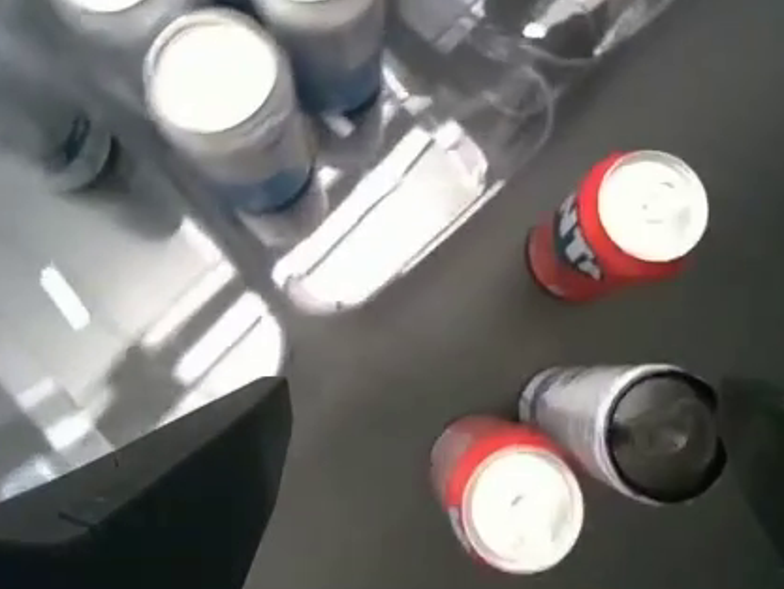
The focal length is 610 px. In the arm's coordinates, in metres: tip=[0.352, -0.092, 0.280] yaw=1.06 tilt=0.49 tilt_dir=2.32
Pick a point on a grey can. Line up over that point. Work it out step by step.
Grey can: pixel (623, 414)
Spot straight below the gripper: (393, 378)
Error right in the picture ≈ 0.083 m
Error up in the picture ≈ -0.012 m
Picture right, in the arm's axes = (cos(yaw), sin(yaw)) = (cos(1.06), sin(1.06)) = (0.489, 0.872)
Picture up, in the arm's axes = (-sin(yaw), cos(yaw)) = (-0.872, 0.489)
Move = error right × picture right + error up × picture up = 0.083 × (0.489, 0.872) + (-0.012) × (-0.872, 0.489) = (0.051, 0.067) m
Goal = tip + move = (0.352, -0.092) + (0.051, 0.067) = (0.403, -0.025) m
Length of the move = √(0.051² + 0.067²) = 0.084 m
Lined up before the move (within 0.02 m)? 0.084 ≥ 0.02, so no
